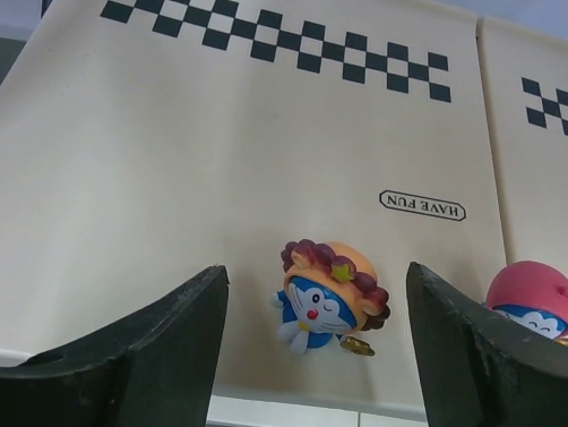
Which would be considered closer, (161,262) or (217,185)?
(161,262)

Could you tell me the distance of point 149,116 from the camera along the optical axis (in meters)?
0.198

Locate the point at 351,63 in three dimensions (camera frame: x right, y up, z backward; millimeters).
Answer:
(37, 81, -238)

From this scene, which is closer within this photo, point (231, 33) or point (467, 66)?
point (231, 33)

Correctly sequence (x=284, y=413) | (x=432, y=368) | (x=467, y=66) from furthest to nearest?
1. (x=284, y=413)
2. (x=467, y=66)
3. (x=432, y=368)

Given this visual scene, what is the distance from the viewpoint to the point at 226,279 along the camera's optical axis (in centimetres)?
15.2

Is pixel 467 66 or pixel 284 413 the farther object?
pixel 284 413

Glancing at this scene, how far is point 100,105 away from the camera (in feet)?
0.643

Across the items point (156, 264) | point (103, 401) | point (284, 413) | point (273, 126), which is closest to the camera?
point (103, 401)

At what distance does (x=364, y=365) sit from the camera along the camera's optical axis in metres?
0.159

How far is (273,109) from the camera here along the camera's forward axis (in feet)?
0.700

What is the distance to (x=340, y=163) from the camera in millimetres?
204

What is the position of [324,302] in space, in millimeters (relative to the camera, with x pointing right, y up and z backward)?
(12, -26, -129)

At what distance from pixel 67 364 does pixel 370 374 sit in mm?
114

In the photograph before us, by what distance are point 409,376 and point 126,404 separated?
115 millimetres

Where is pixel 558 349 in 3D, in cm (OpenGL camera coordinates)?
(5.0, -2.5, -7.6)

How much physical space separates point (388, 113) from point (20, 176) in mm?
166

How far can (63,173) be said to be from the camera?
6.97 inches

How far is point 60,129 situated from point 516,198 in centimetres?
21.0

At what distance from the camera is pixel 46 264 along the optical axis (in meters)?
0.159

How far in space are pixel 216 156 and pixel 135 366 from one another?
0.416 ft

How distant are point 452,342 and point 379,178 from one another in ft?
0.384

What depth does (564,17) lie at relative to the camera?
0.506 m
